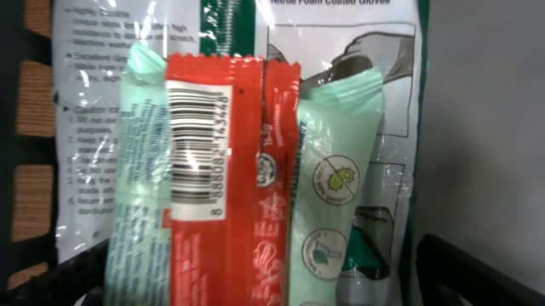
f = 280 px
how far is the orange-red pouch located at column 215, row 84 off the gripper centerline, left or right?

1.3 cm to the left

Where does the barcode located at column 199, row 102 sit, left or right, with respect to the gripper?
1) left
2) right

1

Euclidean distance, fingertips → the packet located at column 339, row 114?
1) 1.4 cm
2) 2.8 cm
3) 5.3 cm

3

